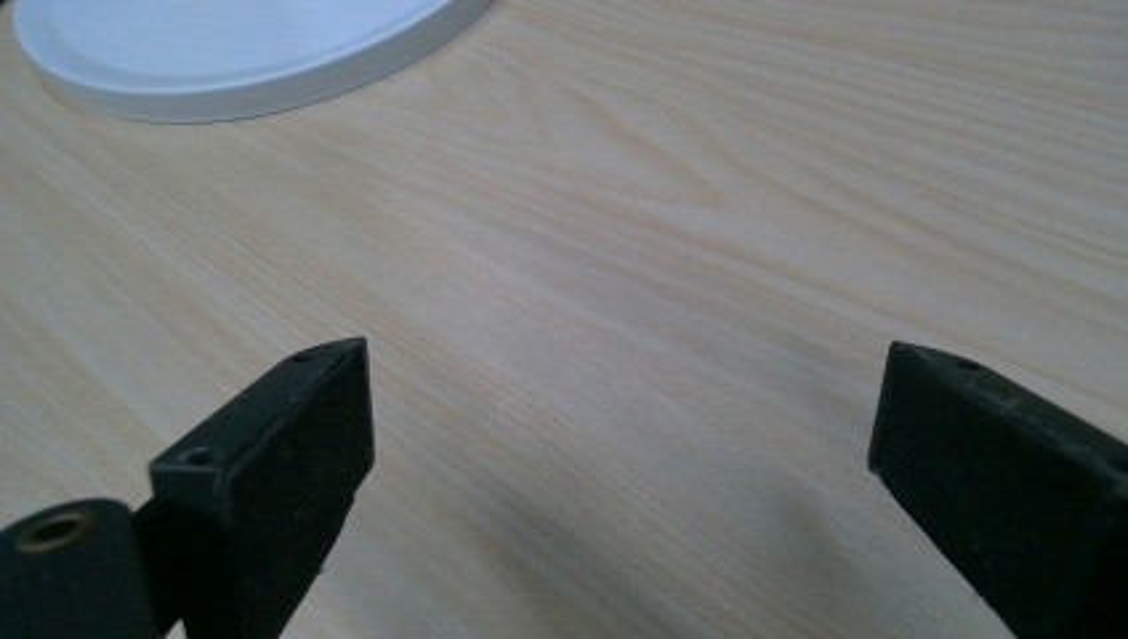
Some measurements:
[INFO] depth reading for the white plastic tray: 8 inches
